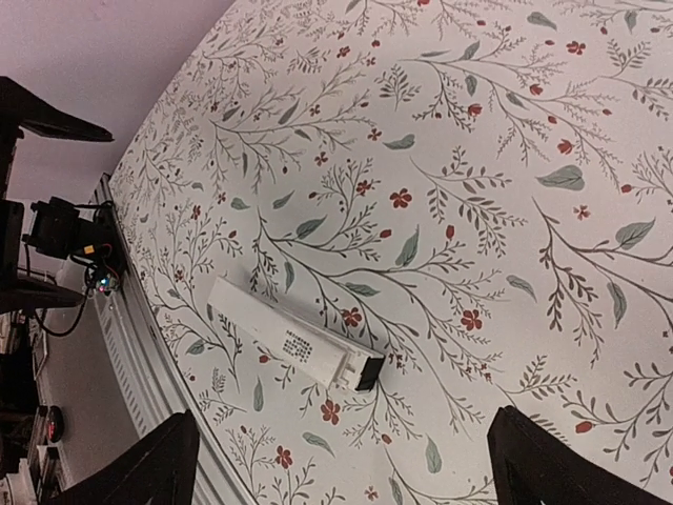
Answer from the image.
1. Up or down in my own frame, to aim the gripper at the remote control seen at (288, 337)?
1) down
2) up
1
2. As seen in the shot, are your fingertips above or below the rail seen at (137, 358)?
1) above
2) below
2
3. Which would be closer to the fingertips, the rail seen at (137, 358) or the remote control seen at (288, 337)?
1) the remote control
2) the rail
1
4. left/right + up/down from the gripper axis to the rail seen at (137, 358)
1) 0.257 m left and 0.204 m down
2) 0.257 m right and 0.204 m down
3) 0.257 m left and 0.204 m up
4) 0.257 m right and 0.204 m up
1
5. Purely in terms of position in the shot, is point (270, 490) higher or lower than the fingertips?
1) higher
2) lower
2
